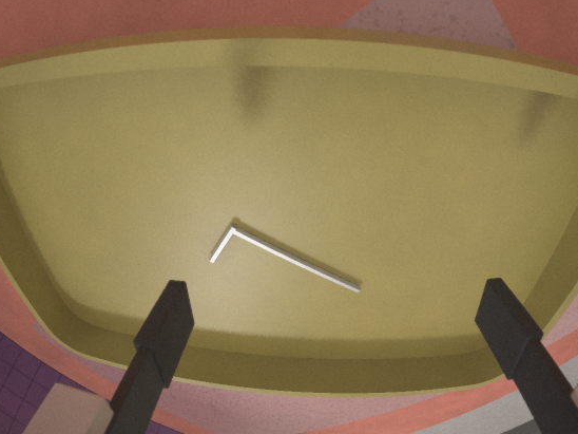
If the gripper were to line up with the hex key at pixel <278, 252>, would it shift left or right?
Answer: left
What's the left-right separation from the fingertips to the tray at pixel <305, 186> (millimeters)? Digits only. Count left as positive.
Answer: 12
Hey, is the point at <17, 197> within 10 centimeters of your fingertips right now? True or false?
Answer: False.
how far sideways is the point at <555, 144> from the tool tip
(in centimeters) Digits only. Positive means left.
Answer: -9.2
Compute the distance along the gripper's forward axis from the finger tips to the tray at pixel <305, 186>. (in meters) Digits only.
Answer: 0.039
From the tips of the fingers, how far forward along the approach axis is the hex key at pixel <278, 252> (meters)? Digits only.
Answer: 0.044
